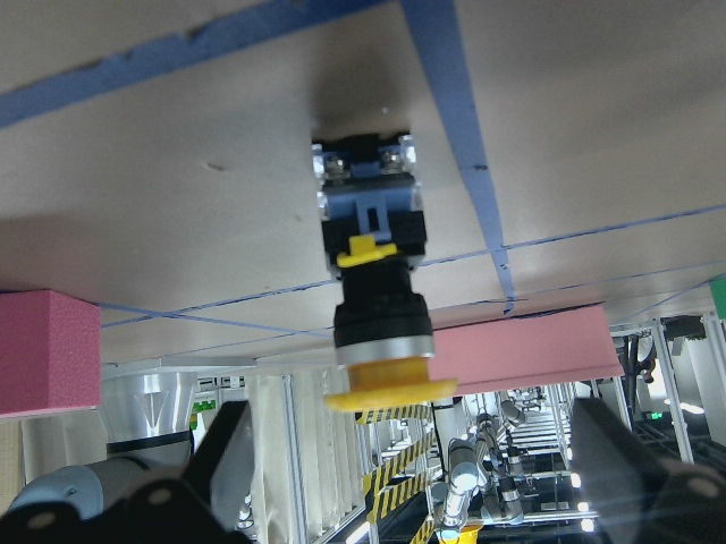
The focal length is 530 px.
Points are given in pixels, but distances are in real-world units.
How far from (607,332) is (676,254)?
33.2 centimetres

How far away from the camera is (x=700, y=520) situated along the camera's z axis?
0.083 meters

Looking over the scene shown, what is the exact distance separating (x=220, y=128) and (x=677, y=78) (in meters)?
0.122

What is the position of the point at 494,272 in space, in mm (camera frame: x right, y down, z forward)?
(93, 2, 402)

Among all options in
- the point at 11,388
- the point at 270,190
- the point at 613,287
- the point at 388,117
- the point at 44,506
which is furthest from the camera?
the point at 613,287

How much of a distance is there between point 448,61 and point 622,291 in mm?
614

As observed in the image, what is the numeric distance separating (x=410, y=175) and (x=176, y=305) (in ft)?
0.837

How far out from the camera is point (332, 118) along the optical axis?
5.49 inches

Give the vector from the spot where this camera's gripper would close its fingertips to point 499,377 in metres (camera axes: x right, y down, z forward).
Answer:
(0.173, 0.117, 0.606)

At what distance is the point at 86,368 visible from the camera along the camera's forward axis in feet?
0.969

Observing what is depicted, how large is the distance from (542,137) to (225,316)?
1.062ft

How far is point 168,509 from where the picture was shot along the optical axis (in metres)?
0.090

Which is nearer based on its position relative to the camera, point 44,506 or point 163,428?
point 44,506

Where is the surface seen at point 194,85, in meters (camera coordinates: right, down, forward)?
(-0.039, -0.041, 0.117)

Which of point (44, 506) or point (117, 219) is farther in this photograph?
point (117, 219)

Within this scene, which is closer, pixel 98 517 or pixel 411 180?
pixel 98 517

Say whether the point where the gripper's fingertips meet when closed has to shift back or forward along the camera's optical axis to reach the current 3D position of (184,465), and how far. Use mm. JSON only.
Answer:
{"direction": "back", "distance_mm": 51}

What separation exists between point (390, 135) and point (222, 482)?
0.332ft

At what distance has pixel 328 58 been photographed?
114mm

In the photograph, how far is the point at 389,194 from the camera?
14.9cm

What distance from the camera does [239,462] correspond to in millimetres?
129

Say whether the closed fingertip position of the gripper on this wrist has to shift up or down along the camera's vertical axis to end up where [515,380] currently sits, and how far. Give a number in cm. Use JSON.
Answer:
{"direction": "down", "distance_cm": 11.8}

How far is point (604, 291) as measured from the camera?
630 millimetres

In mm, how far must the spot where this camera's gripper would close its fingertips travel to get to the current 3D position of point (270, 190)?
85

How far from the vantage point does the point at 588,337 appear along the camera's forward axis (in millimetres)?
741

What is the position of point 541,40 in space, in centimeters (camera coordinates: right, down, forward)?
(3.7, -5.1, 11.6)

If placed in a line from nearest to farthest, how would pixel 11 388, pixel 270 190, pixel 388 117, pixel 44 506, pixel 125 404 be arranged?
pixel 44 506 → pixel 388 117 → pixel 270 190 → pixel 11 388 → pixel 125 404
